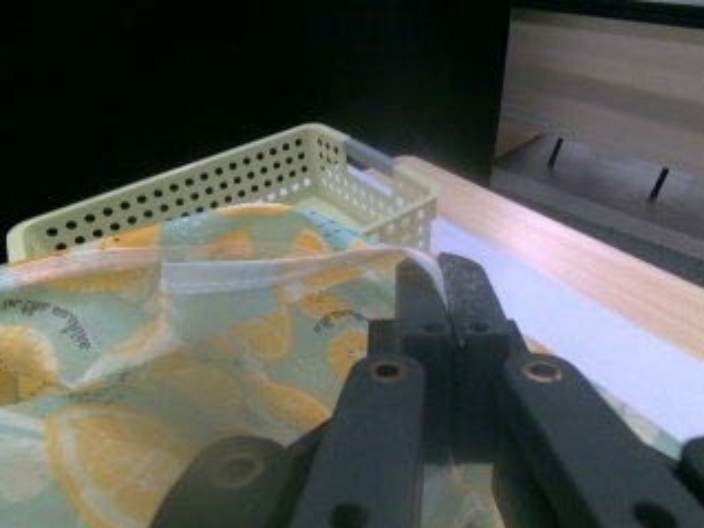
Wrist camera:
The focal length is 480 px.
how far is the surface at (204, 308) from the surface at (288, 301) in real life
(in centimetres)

~3.0 cm

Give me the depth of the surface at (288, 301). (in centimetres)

~17.1 cm

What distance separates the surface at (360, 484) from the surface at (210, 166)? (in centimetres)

~45.7 cm

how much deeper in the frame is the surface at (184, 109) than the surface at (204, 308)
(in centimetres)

~57.7 cm

